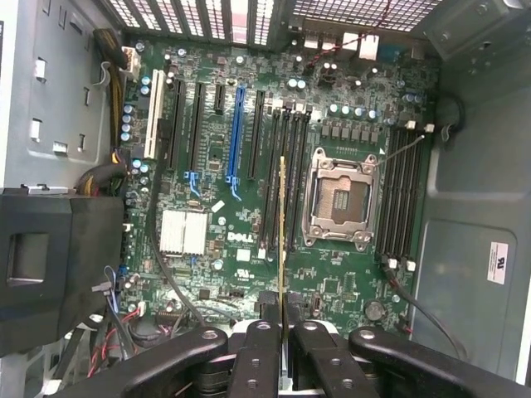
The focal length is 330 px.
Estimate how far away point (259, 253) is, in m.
0.337
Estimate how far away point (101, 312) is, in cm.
29.6
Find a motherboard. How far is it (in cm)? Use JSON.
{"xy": [242, 108], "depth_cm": 33.0}
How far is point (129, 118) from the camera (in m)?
0.320
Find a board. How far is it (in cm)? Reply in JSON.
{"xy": [328, 269], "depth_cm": 34.7}
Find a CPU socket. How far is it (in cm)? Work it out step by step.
Pixel: (342, 186)
Edges: (336, 239), (344, 160)
Span in the image = √((344 - 336)² + (239 - 160)²) = 79 px
True span ≈ 8.3 cm
Depth = focal length · true span / span in the image = 330 · 8.3 / 79 = 34.7 cm
